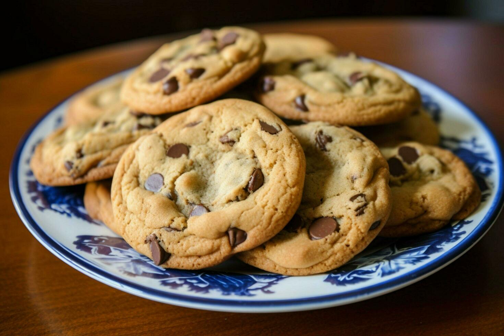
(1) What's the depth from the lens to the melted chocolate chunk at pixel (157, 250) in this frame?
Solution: 29 cm
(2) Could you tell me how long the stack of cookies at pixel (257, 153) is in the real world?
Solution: 19 cm
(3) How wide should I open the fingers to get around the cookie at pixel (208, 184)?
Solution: 8 cm
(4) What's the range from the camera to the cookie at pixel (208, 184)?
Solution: 31 cm
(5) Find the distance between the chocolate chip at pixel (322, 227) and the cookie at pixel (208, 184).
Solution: 5 cm
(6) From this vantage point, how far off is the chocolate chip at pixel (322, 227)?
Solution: 29 cm
